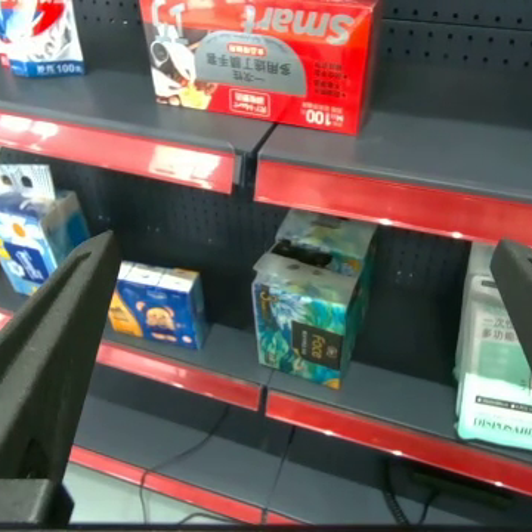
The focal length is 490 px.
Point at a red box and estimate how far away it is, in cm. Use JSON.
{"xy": [268, 59], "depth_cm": 47.3}
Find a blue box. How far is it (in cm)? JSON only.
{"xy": [34, 226], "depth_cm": 71.0}
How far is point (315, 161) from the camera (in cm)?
45.3
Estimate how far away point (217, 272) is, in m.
0.89
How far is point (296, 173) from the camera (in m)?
0.46
